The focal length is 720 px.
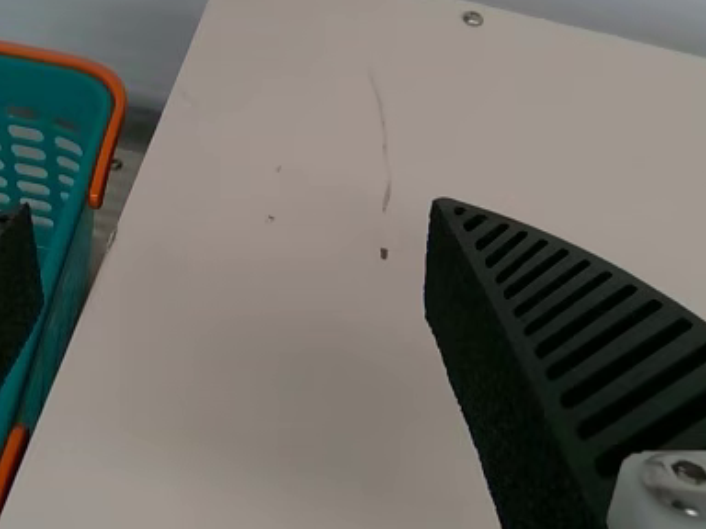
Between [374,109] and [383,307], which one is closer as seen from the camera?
[383,307]

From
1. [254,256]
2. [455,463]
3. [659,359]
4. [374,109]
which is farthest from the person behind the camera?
[374,109]

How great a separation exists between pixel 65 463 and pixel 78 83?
26.3 cm

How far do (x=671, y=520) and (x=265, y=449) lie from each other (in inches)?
9.45

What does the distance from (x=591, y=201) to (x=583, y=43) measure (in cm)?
14.3

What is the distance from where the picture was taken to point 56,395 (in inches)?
11.17

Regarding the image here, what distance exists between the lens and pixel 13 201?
0.534 metres

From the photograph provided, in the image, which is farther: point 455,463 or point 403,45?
point 403,45

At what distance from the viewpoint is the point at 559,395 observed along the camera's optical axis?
89 mm

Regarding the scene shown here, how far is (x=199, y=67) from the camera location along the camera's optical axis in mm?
402

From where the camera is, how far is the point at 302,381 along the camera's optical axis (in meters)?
0.314

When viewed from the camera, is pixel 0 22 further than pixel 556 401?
Yes

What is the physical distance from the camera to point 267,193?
14.30 inches

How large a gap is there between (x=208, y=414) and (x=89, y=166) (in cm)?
16.4

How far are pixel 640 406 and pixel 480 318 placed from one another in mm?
28

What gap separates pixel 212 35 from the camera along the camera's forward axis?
419 millimetres

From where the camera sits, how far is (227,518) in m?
0.277

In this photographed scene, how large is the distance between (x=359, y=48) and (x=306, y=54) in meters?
0.036

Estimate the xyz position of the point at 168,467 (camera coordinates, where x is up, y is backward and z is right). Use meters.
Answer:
(-0.080, -0.281, -0.073)

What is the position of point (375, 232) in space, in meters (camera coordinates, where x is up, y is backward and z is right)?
(0.017, -0.366, 0.011)

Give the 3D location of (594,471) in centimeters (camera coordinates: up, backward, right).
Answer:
(-2.2, -8.0, 2.5)

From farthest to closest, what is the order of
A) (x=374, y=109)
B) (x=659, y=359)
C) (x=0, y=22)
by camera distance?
(x=0, y=22)
(x=374, y=109)
(x=659, y=359)

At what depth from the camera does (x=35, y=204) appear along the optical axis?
536 millimetres
